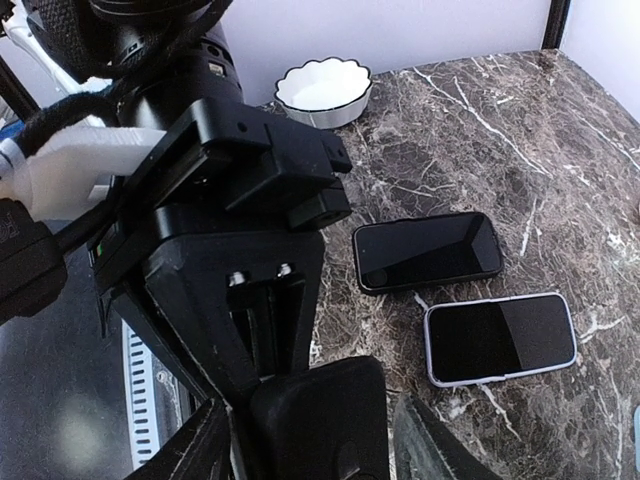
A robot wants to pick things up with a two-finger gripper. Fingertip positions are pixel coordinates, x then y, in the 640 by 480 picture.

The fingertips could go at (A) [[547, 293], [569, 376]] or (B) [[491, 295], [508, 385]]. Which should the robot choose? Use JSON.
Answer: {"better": "B", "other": "off_balance"}

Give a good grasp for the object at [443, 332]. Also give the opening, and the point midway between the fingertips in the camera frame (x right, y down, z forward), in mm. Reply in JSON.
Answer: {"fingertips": [[496, 294], [510, 386]], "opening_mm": 90, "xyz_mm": [180, 91, 274]}

